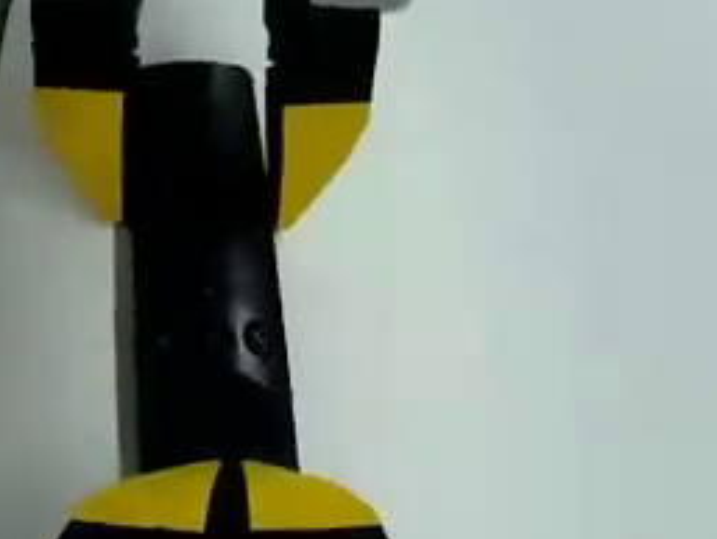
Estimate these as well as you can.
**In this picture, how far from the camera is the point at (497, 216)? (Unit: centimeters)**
The depth is 19.0 cm.

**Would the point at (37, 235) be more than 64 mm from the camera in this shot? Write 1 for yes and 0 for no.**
1

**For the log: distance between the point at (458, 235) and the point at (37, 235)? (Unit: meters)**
0.125 m or so.

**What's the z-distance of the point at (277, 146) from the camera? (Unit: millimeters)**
134 mm from the camera.

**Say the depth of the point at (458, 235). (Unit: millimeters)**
I'd estimate 183 mm.

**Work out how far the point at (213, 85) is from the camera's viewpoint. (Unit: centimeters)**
15.6 cm from the camera.

